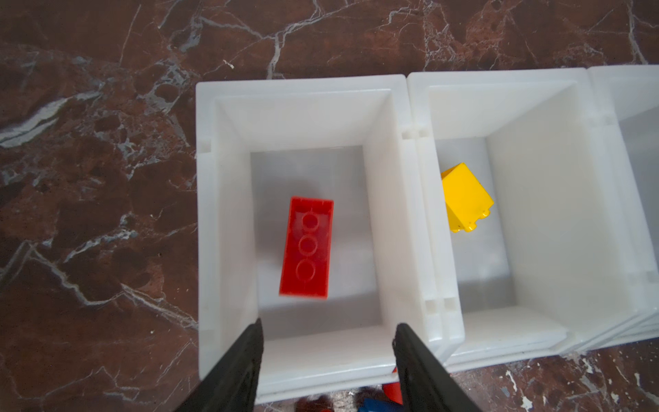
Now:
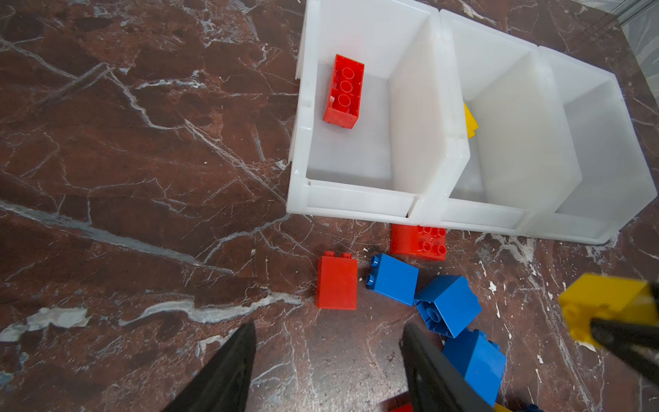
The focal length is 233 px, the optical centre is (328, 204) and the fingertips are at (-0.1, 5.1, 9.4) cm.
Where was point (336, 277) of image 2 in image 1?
out of view
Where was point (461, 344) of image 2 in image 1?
out of view
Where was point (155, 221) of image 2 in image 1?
out of view
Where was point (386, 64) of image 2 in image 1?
[351, 136]
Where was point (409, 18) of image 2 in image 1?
[363, 100]
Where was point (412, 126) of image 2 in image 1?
[388, 246]
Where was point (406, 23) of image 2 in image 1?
[361, 104]
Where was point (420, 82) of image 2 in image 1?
[390, 192]
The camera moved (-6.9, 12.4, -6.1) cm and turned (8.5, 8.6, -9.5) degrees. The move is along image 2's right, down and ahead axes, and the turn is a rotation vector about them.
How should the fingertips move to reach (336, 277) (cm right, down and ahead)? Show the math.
Match in image 1: out of view, so can't triangulate
Depth by eye ≈ 19.3 cm
Right of the camera ≈ 0.6 cm
Down from the camera ≈ 5.7 cm
Offset = (right, down, depth) - fingertips = (0.6, 5.7, 19.3) - (-0.1, 5.1, 9.4) = (0.7, 0.6, 9.9) cm
Between the fingers? no
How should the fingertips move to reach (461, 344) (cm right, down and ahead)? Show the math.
Match in image 1: out of view, so can't triangulate
Depth by eye ≈ 20.4 cm
Right of the camera ≈ 11.7 cm
Down from the camera ≈ 11.6 cm
Offset = (right, down, depth) - fingertips = (11.7, 11.6, 20.4) - (-0.1, 5.1, 9.4) = (11.8, 6.5, 11.0) cm
Between the fingers? no
